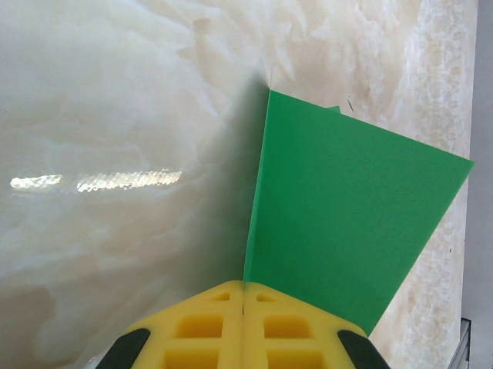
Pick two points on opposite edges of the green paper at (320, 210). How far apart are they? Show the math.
Physical span ≈ 5.5 cm
Edges: (256, 186), (422, 248)
Span in the image = √((422 − 256)² + (248 − 186)²) = 177 px
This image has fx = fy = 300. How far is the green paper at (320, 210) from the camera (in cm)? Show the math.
Distance = focal length × physical span ÷ span in the image = 300 × 5.5 ÷ 177 = 9.3 cm
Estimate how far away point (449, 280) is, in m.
0.420
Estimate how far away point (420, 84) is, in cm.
27.9
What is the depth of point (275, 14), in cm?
13.1
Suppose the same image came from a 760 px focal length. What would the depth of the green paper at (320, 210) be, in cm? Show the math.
Distance = focal length × physical span ÷ span in the image = 760 × 5.5 ÷ 177 = 23.6 cm
